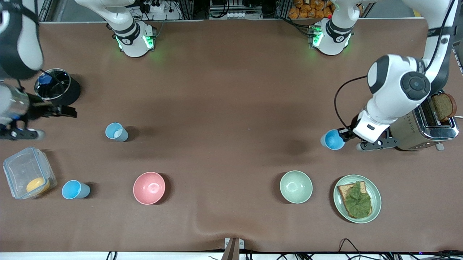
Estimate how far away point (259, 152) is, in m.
1.089
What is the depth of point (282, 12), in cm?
210.5
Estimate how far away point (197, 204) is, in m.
1.011
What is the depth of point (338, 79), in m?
1.206
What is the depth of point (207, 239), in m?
0.952
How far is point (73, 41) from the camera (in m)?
1.325
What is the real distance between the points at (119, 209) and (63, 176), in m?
0.310
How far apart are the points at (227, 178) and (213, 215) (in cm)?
16.6
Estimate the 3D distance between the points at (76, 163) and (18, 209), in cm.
28.3
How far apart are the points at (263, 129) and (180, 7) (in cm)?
151.3
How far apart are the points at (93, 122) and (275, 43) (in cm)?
101.4
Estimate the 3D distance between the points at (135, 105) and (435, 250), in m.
1.425
